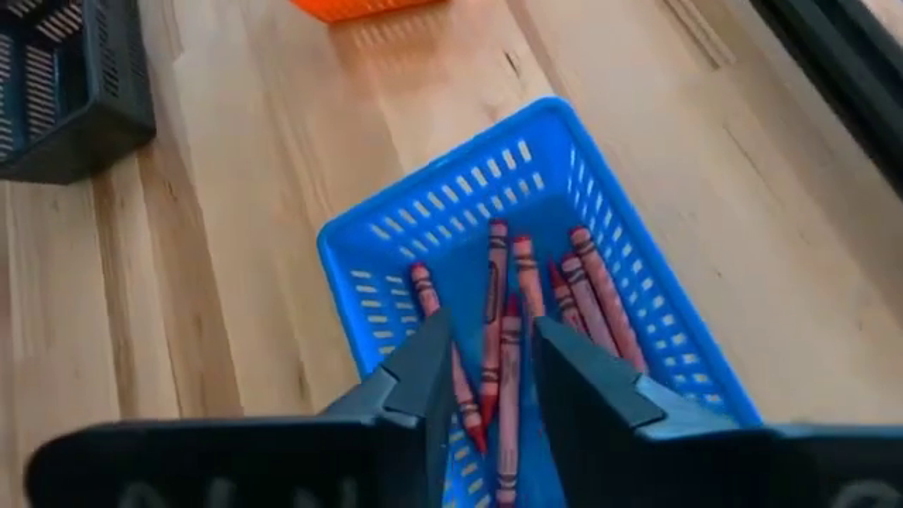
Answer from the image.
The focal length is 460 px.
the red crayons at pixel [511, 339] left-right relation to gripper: right
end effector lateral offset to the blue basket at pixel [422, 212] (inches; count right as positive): -1.1
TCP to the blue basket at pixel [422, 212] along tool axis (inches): 3.8
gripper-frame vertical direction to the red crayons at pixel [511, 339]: down
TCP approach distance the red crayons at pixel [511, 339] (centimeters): 8.2
